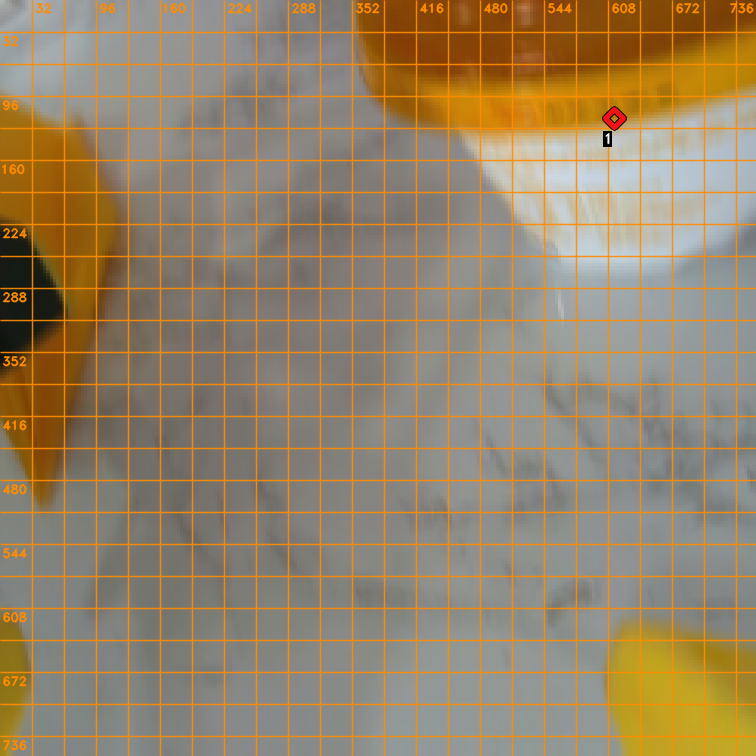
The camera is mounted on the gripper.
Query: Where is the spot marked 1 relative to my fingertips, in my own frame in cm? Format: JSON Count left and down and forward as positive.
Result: {"left_cm": -4.9, "down_cm": -7.0, "forward_cm": 4.9}
